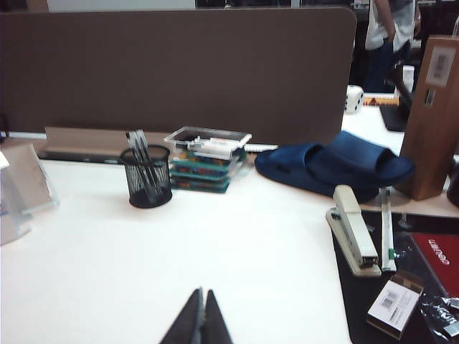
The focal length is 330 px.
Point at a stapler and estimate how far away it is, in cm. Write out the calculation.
Pixel: (345, 218)
Edges: (334, 192), (371, 276)
Size in pixels = sqrt((371 - 334)^2 + (276 - 192)^2) = 92 px
True size ≈ 14.6 cm
Distance = focal length * true size / size in pixels = 330 * 14.6 / 92 = 52.4 cm
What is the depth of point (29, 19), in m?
0.81
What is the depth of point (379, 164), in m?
0.61
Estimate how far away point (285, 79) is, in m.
0.76
